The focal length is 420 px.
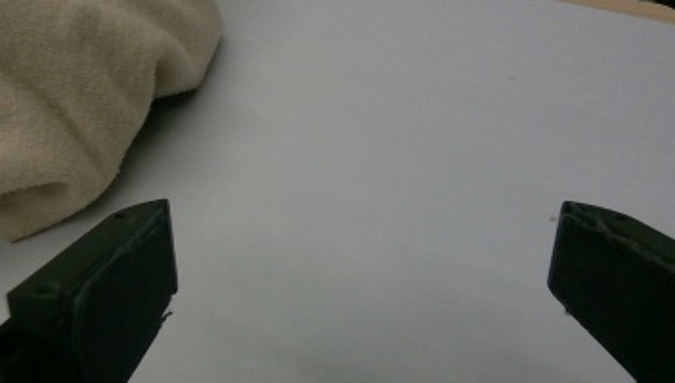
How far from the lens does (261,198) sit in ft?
0.608

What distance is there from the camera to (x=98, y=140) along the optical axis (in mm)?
171

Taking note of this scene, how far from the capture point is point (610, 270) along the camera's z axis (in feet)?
0.252

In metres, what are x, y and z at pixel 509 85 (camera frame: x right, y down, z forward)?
(0.102, -0.063, 0.249)

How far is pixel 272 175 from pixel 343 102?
0.220 ft

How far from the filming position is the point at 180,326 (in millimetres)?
144

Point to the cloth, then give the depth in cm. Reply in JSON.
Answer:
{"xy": [37, 77], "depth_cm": 15.4}

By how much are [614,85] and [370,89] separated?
147 mm

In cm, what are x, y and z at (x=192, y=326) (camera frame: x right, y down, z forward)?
(-5.1, 4.7, 14.4)

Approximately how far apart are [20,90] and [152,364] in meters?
0.113

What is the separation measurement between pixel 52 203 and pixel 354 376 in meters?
0.138

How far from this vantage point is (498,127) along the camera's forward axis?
0.222 m

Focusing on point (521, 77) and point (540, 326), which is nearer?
point (540, 326)

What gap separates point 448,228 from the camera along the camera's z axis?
0.177 m

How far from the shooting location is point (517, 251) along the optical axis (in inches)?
6.67

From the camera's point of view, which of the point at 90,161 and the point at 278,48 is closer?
the point at 90,161

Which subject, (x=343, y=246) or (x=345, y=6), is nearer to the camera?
(x=343, y=246)

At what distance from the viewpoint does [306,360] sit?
138mm
